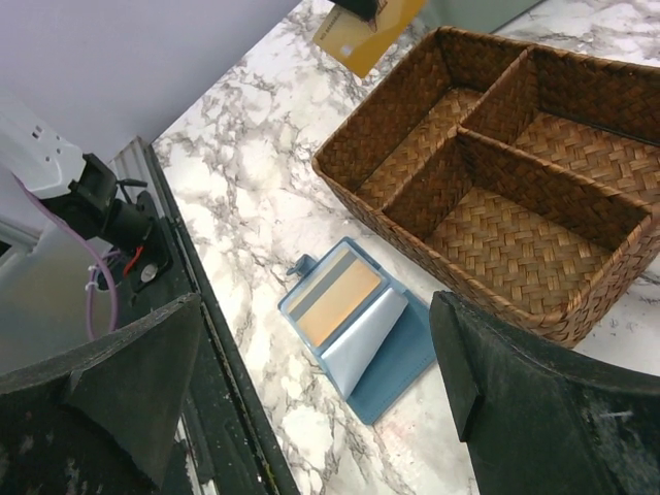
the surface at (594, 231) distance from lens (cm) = 29.2
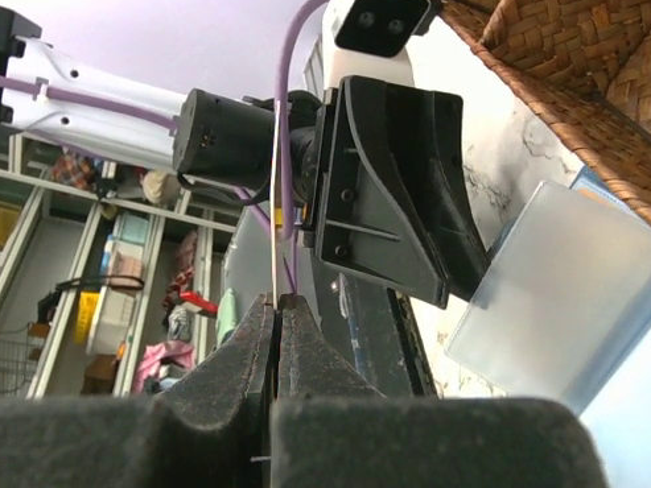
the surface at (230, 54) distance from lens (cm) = 83.3
